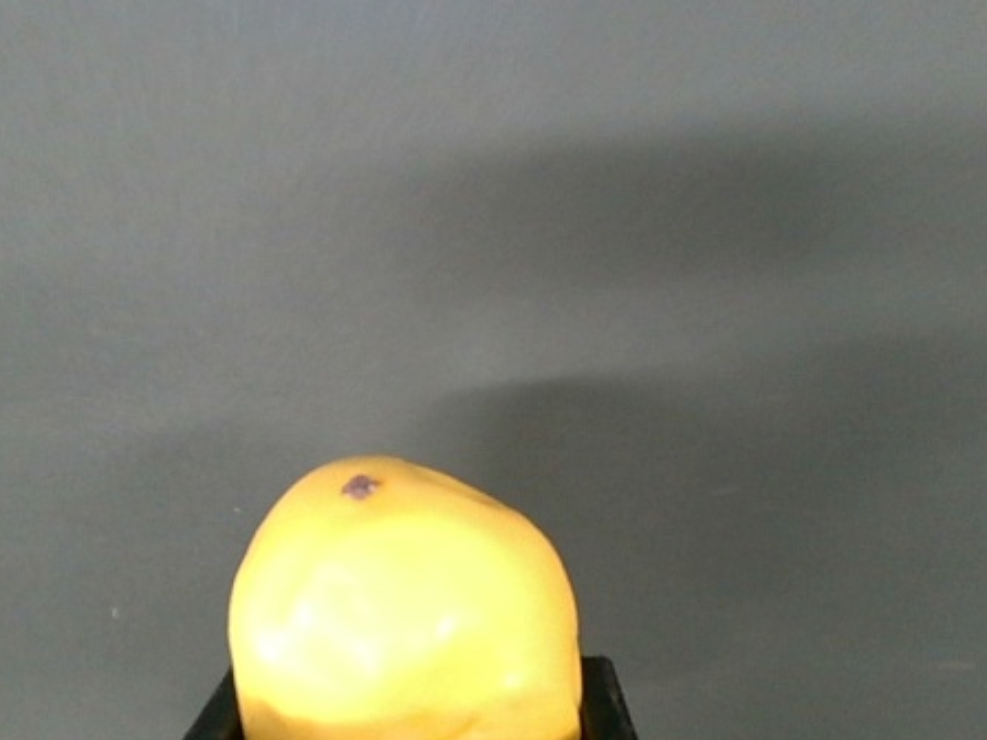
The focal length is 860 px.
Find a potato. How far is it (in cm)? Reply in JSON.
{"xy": [406, 624], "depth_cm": 12.3}
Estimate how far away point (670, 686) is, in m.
0.250
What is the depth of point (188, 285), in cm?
20.1
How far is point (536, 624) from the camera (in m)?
0.130
